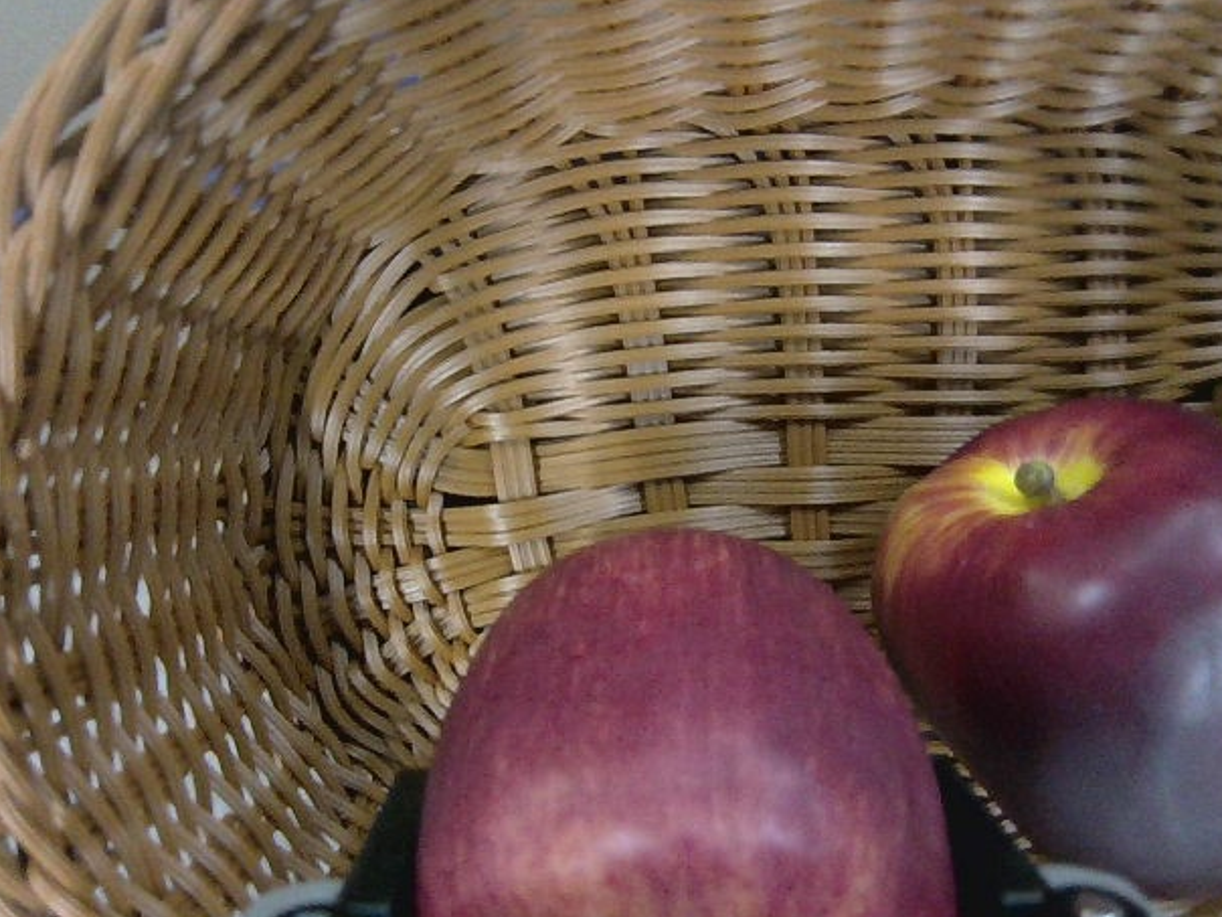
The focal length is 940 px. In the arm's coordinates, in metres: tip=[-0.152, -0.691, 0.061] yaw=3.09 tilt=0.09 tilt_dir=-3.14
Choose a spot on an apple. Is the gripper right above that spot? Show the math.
Apple: pixel (680, 762)
Where the gripper would land: (638, 707)
Error right in the image ≈ -0.005 m (as if seen from straight overhead; perspective puts the point's pixel right of the landing spot)
Error up in the image ≈ 0.025 m (as if seen from straight overhead; perspective puts the point's pixel below the landing spot)
Image right, in the arm's axes = (cos(yaw), sin(yaw)) = (cos(3.09), sin(3.09)) = (-0.999, 0.052)
Image up, in the arm's axes = (-sin(yaw), cos(yaw)) = (-0.052, -0.999)
Move = error right × image right + error up × image up = -0.005 × (-0.999, 0.052) + 0.025 × (-0.052, -0.999) = (0.004, -0.025) m
New position = tip + move = (-0.152, -0.691) + (0.004, -0.025) = (-0.148, -0.716) m
Length of the move = √(0.004² + (-0.025)²) = 0.025 m
Lined up (within 0.02 m)? 0.025 ≥ 0.02, so no
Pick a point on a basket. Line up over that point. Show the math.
Basket: pixel (369, 296)
Where the gripper would land: (638, 707)
Error right in the image ≈ -0.054 m
Error up in the image ≈ 0.090 m
Image right, in the arm's axes = (cos(yaw), sin(yaw)) = (cos(3.09), sin(3.09)) = (-0.999, 0.052)
Image up, in the arm's axes = (-sin(yaw), cos(yaw)) = (-0.052, -0.999)
Move = error right × image right + error up × image up = -0.054 × (-0.999, 0.052) + 0.090 × (-0.052, -0.999) = (0.049, -0.093) m
New position = tip + move = (-0.152, -0.691) + (0.049, -0.093) = (-0.103, -0.784) m
Length of the move = √(0.049² + (-0.093)²) = 0.105 m
Lined up to begin with (within 0.02 m)? 0.105 ≥ 0.02, so no
